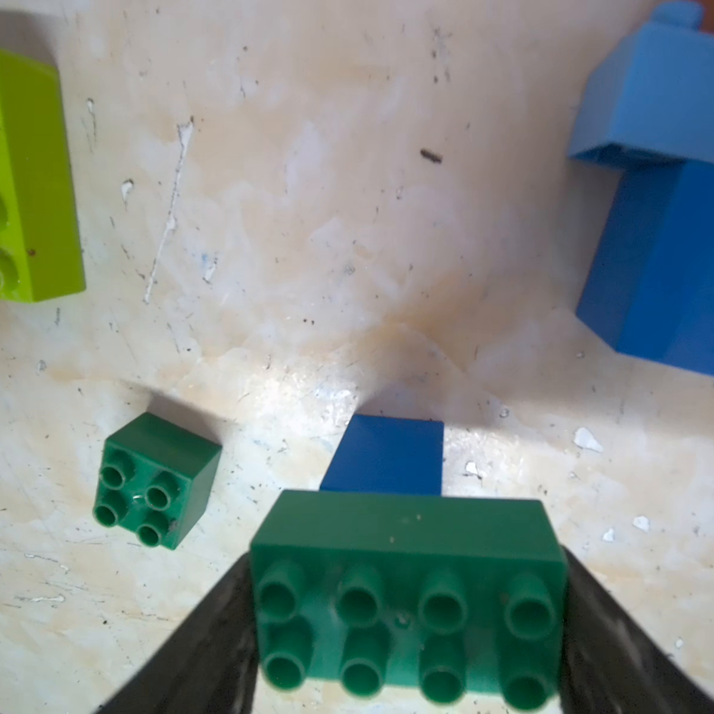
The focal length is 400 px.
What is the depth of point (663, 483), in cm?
13.2
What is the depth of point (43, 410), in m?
0.15
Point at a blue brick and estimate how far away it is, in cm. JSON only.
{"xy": [389, 452], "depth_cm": 11.8}
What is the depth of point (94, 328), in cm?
14.2
